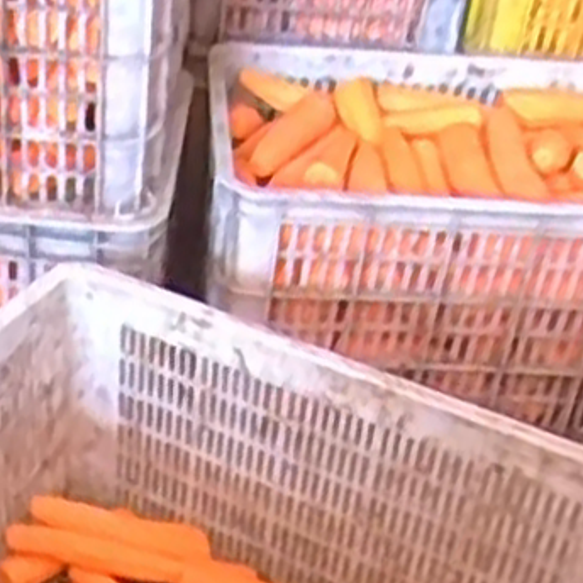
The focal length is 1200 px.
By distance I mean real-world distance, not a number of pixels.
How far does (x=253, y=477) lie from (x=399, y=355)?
27.6 centimetres

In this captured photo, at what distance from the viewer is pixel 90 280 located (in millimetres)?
1002

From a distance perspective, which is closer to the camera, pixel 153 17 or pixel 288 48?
pixel 153 17

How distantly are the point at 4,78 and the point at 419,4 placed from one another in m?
0.582

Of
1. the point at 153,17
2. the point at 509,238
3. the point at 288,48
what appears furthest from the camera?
the point at 288,48

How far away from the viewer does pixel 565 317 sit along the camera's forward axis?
1.220m

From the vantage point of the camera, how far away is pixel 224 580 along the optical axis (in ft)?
3.465

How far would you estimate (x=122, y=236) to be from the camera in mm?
1092

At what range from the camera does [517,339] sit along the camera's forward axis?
1245 millimetres

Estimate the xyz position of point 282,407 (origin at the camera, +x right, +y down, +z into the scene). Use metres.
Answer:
(-0.008, 0.095, 0.984)

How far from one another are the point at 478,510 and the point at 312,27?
0.678 metres

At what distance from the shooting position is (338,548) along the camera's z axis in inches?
40.71

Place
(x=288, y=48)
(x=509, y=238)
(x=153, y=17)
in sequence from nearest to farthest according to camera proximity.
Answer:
(x=153, y=17) < (x=509, y=238) < (x=288, y=48)

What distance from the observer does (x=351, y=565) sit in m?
1.036

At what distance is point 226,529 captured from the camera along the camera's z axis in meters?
1.082

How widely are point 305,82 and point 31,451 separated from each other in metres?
0.573

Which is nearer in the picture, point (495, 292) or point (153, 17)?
point (153, 17)

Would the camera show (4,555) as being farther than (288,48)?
No

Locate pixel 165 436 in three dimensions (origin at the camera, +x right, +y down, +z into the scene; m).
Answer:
(-0.112, 0.129, 1.062)

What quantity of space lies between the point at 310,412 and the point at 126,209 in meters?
0.263

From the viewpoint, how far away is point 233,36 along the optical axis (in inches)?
55.10

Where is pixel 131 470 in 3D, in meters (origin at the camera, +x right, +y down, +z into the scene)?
(-0.148, 0.165, 1.100)

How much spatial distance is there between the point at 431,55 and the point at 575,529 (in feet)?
2.289
